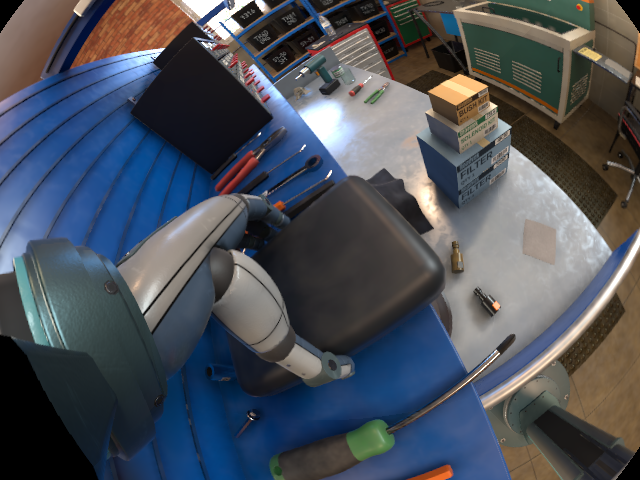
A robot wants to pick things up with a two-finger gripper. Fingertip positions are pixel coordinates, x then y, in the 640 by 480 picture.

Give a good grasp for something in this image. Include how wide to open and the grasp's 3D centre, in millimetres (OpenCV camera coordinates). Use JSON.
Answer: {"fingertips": [[477, 309], [493, 293]], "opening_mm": 49, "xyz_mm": [344, 128, 380]}

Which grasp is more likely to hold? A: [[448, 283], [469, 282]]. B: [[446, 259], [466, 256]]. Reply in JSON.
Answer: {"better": "B", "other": "misses"}

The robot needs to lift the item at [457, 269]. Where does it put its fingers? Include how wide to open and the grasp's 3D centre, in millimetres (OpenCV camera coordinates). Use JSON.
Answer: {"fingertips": [[446, 259], [467, 256]], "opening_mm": 51, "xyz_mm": [307, 41, 453]}

